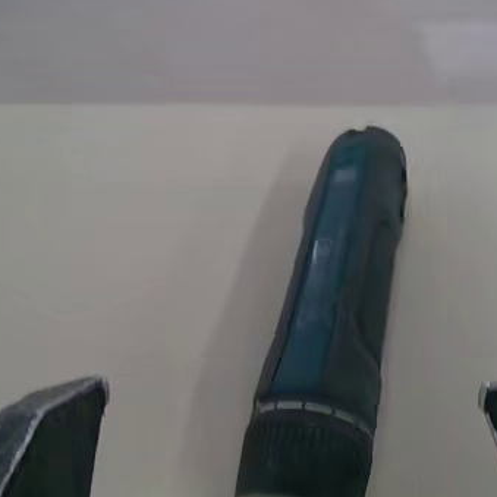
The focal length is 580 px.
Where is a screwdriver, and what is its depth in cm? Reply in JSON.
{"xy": [304, 474], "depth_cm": 14.7}
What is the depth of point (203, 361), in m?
0.219
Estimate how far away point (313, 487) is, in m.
0.146
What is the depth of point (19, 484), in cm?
6.6
